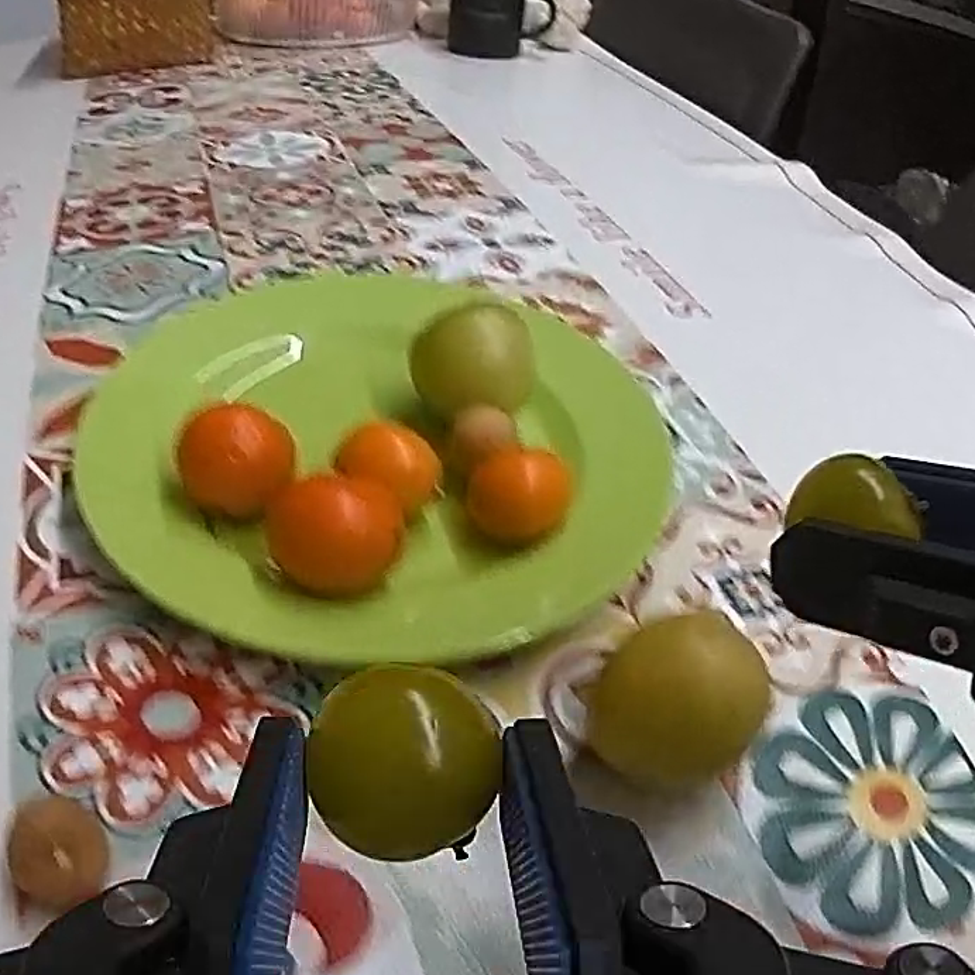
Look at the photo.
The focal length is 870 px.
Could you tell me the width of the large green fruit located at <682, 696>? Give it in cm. 4.9 centimeters, roughly.
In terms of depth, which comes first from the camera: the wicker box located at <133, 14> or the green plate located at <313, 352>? It looks like the green plate is nearer.
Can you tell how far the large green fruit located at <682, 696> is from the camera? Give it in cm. It's 20.8 centimeters away.
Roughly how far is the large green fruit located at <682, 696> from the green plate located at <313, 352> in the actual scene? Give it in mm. Best guess: 228 millimeters.
